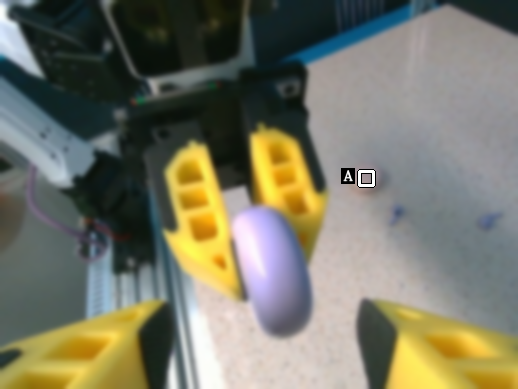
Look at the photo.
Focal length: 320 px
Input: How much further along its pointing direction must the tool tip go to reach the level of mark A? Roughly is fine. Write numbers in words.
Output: Thirty-six centimetres
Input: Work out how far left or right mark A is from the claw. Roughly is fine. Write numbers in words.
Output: Fifteen centimetres to the right
